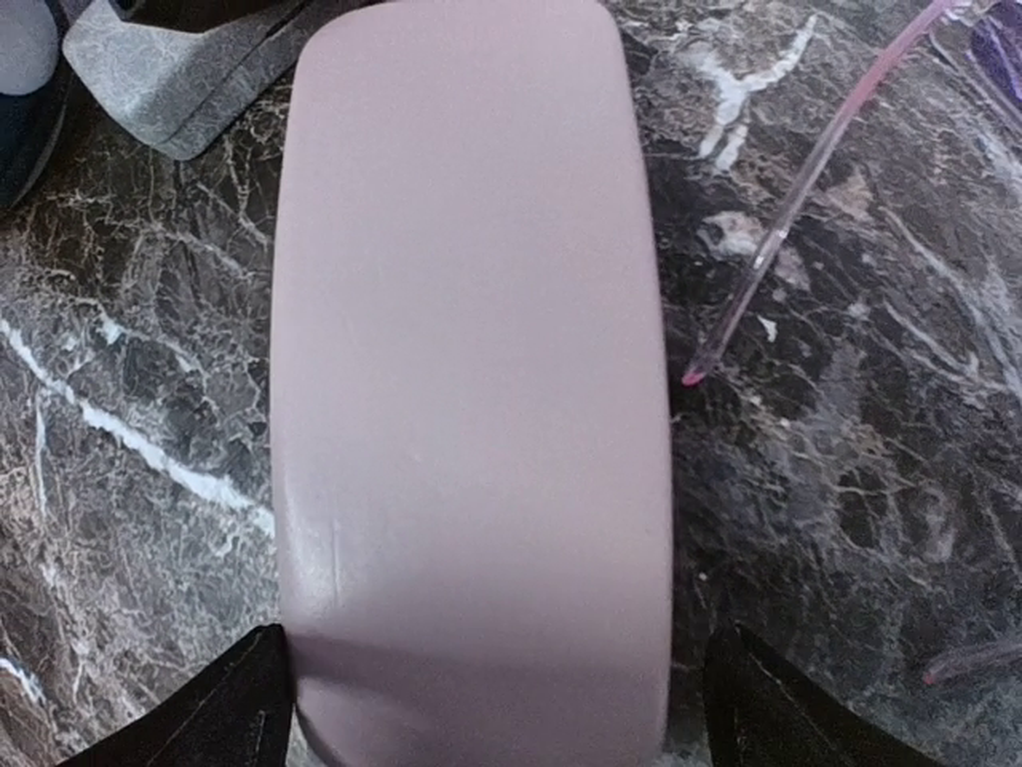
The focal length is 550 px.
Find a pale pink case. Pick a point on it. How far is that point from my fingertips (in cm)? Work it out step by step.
Where the fingertips would meet: at (498, 662), depth ≈ 9.4 cm
Pale pink case: at (470, 382), depth ≈ 8.6 cm
Forward = object depth − fingertip depth = 8.6 − 9.4 = -0.8 cm
Right of the fingertips ≈ -0.4 cm
Down from the fingertips ≈ -5.2 cm
Straight-line distance = √(forward² + right² + down²) = √((-0.8)² + (-0.4)² + (-5.2)²) = 5.3 cm
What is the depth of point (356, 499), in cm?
8.6
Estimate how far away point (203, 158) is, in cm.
13.3
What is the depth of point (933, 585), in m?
0.10
